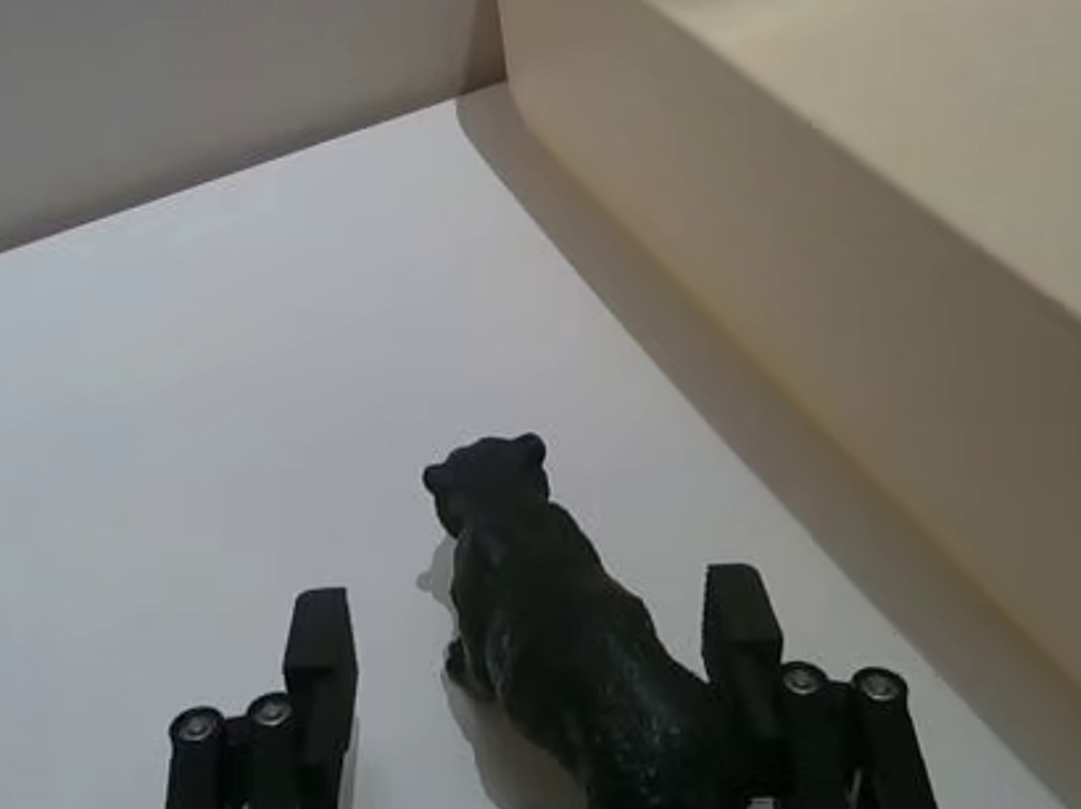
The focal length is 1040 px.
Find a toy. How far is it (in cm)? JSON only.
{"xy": [560, 646], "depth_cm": 15.6}
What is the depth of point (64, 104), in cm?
27.1
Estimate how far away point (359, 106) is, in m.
0.318
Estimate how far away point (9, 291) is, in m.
0.271
